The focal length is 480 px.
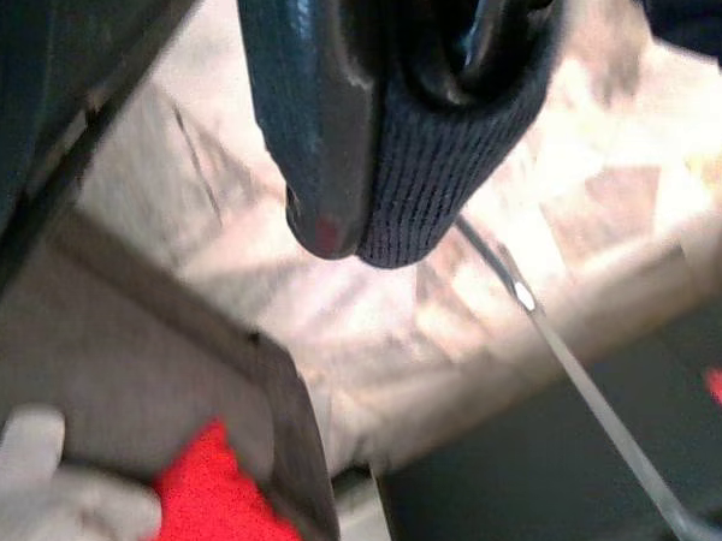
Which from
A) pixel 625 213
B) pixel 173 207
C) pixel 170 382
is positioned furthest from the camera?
pixel 625 213

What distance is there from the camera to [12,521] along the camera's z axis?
1.532ft

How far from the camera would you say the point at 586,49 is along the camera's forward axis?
871 mm

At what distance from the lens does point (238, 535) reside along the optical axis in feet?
2.055

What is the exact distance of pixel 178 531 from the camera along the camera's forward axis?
60.3cm

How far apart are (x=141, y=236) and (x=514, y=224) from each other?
0.797 metres

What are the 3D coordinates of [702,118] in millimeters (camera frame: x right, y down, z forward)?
(740, -331, 1044)

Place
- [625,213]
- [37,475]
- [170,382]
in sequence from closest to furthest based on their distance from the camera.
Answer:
[37,475]
[170,382]
[625,213]

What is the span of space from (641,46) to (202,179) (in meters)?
0.848

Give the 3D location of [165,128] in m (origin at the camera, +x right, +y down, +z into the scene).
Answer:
(-0.329, -0.240, 0.799)

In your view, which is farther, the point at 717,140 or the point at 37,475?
the point at 717,140

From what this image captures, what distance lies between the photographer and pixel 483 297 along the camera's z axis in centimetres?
125.4

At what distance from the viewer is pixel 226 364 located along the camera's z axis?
81.3 centimetres

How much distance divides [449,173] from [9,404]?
0.622 m

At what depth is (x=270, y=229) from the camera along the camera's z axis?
95.5cm

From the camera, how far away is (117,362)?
61.1 centimetres

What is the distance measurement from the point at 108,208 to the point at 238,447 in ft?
1.596

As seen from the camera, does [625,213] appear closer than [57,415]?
No

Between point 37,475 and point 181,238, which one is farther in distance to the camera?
point 181,238

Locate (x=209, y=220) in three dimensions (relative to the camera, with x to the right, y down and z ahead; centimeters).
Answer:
(-28.9, -9.6, 91.3)

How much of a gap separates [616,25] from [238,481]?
38.68 inches

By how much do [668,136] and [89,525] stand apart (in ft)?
4.086

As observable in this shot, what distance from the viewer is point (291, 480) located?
0.819 meters
